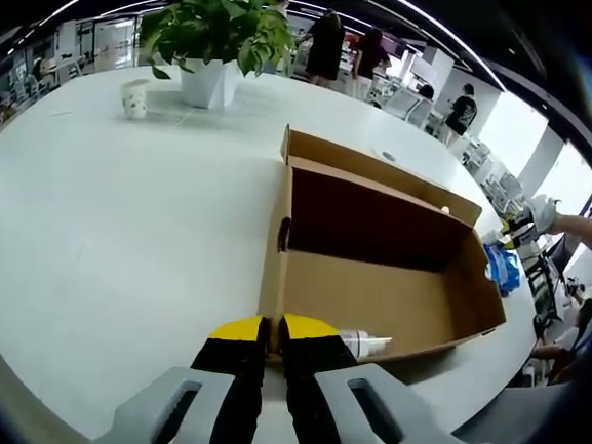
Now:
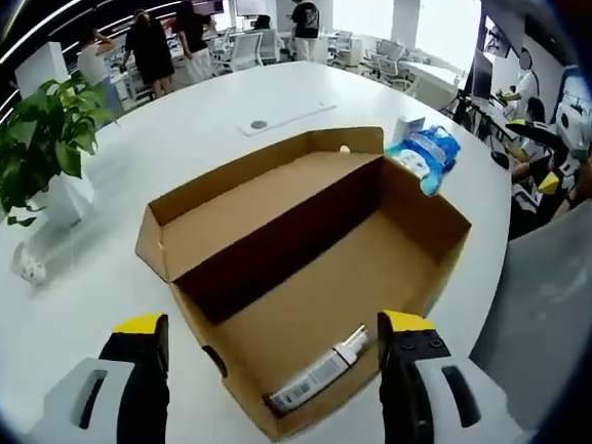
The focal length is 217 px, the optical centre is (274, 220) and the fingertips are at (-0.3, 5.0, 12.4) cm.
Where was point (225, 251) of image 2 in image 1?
[338, 181]
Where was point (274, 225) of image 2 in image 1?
[379, 198]
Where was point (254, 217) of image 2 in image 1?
[367, 186]
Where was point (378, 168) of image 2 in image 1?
[464, 235]
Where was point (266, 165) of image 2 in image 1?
[385, 180]
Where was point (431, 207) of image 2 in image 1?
[483, 289]
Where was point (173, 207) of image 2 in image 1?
[306, 149]
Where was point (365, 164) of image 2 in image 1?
[458, 221]
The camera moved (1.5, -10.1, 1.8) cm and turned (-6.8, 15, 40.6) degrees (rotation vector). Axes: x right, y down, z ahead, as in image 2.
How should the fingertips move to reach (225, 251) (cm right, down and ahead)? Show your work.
Match in image 1: (338, 181)
Lens distortion: small
Corrected for the turn = (338, 181) rotated by (6.8, -15, -40.6) degrees = (235, 143)
Disparity in y = 143 − 251 = -108 px
Pixels from centre = 143 − 220 = -77 px
Depth = (focal length × move down − pixels from centre × move ahead) ÷ disparity = (217 × (-10.1) − (-77) × 1.8) ÷ (-108) = (-2191.7 − (-138.6)) ÷ (-108) = -2053.1 ÷ (-108) = 19.0 cm
Right of the camera = (x − centre x) × depth ÷ focal length = (225 − 274) × 19.0 ÷ 217 = -4.3 cm
Down from the camera = (y − centre y) × depth ÷ focal length = (251 − 220) × 19.0 ÷ 217 = 2.7 cm
From the fingertips = (right, down, depth) − fingertips = (-4.3, 2.7, 19.0) − (-0.3, 5.0, 12.4) = (-4.0, -2.3, 6.6) cm
Would the fingertips close on that exact spot? no
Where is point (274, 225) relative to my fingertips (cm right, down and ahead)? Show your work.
Match in image 1: (379, 198)
Lens distortion: too large to triangulate
Depth ≈ 20.2 cm
Right of the camera = (x − centre x) × depth ÷ focal length = (274 − 274) × 20.2 ÷ 217 = 0.0 cm
Down from the camera = (y − centre y) × depth ÷ focal length = (225 − 220) × 20.2 ÷ 217 = 0.5 cm
From the fingertips = (right, down, depth) − fingertips = (0.0, 0.5, 20.2) − (-0.3, 5.0, 12.4) = (0.3, -4.5, 7.8) cm
Would the fingertips close on that exact spot? no
